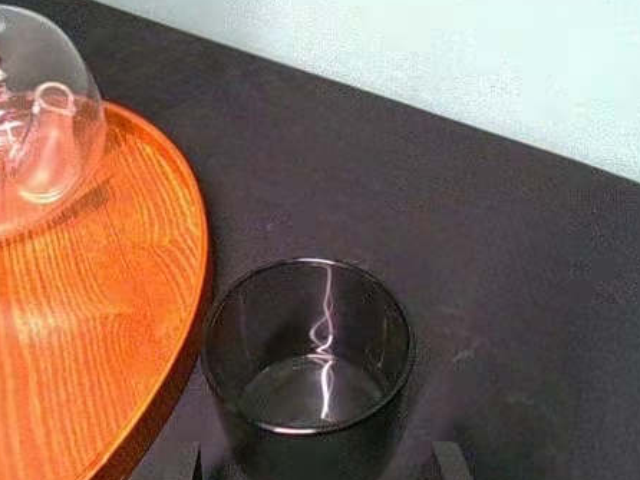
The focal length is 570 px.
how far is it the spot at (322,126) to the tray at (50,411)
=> around 22.6 cm
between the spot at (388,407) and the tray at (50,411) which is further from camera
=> the tray at (50,411)
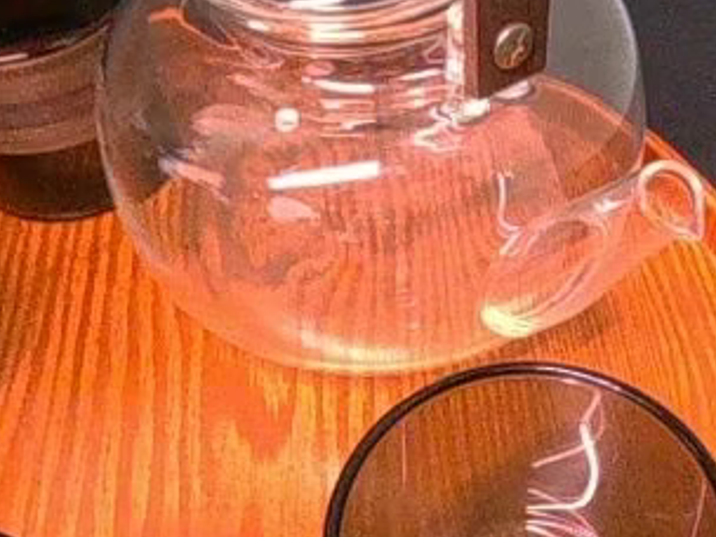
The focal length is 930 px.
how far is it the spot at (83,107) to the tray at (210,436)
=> around 10.2 cm
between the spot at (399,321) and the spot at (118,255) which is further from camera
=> the spot at (118,255)
